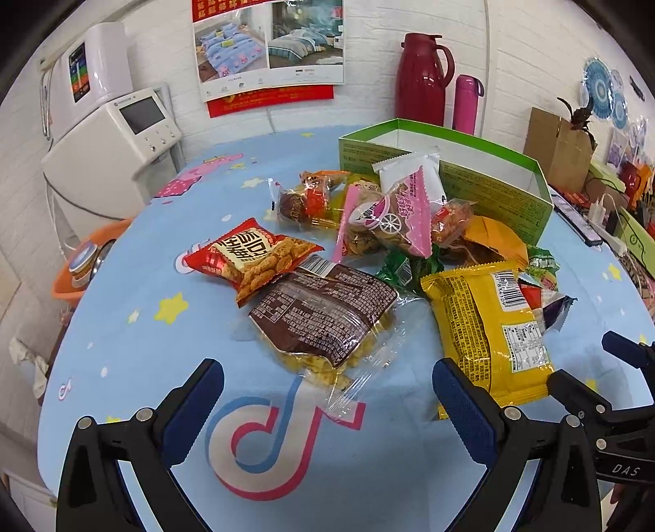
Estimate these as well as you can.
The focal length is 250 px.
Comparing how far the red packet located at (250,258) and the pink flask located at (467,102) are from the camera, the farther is the pink flask.
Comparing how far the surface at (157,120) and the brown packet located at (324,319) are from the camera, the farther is the surface at (157,120).
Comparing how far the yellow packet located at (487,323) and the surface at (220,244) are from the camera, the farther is the surface at (220,244).
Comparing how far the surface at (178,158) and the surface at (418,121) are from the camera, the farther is the surface at (178,158).
